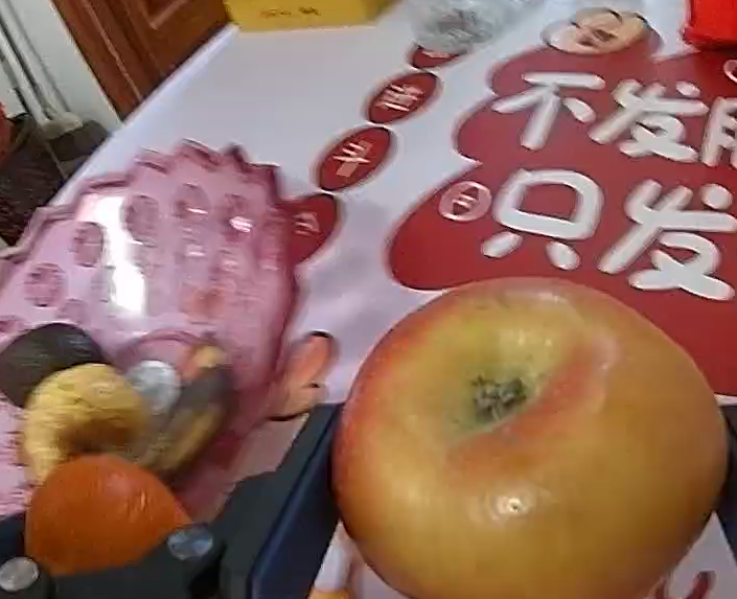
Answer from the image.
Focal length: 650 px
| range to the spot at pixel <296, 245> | 29 cm |
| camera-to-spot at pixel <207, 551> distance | 8 cm |
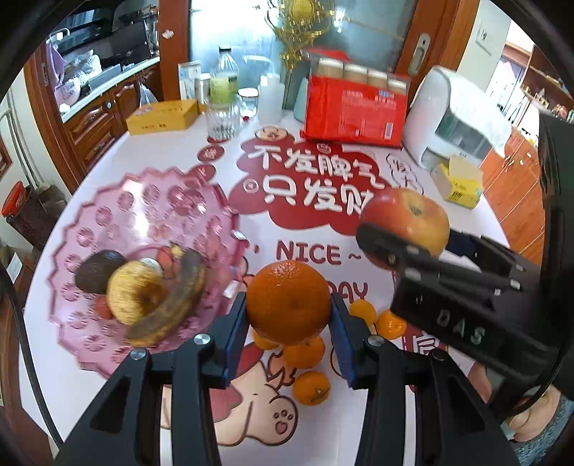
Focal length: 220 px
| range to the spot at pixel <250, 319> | 11 cm |
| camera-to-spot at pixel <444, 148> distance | 42 cm |
